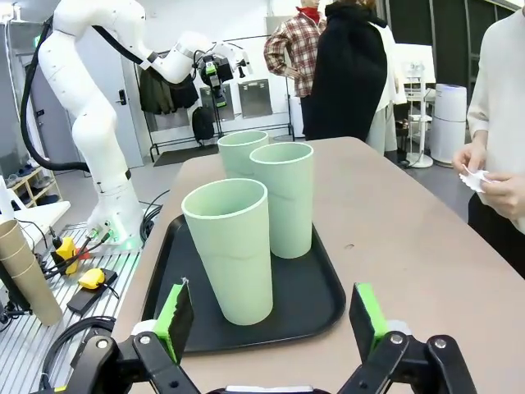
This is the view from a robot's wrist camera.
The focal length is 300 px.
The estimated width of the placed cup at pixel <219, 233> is 7 centimetres.
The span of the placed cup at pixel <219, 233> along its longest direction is 17 centimetres.
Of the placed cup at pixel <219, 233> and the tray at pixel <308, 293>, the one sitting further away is the tray.
